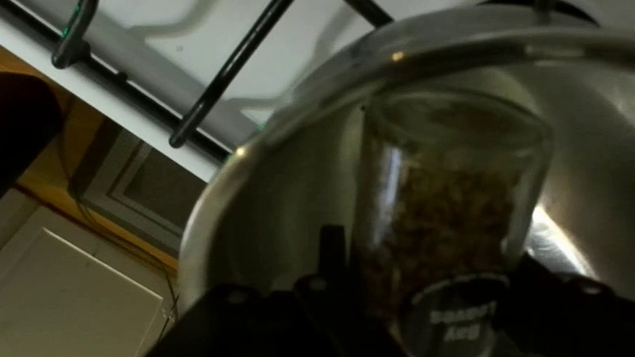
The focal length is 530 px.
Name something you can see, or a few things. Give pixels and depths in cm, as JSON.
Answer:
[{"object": "spice bottle", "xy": [453, 200], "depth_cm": 11.4}]

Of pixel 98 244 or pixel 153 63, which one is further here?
pixel 98 244

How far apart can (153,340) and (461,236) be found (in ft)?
5.600

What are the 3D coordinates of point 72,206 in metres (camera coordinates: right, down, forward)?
(-0.787, 0.091, 1.688)

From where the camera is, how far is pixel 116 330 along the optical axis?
1.601 metres

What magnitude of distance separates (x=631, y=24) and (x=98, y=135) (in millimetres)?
1484

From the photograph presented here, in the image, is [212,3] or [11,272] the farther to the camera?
[11,272]

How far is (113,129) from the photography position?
4.900ft

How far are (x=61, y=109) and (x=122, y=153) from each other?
0.644 ft

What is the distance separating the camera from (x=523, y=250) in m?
0.129

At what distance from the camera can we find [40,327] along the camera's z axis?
4.809ft

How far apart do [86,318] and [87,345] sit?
84 mm

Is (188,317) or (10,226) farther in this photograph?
(10,226)

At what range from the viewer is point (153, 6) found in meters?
0.264

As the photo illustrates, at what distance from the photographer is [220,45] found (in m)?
0.272

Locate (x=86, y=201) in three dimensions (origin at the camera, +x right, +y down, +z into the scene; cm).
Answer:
(-72.8, 7.4, 166.1)

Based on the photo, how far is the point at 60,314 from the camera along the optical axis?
1.525 m

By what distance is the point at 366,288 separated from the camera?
0.433 feet
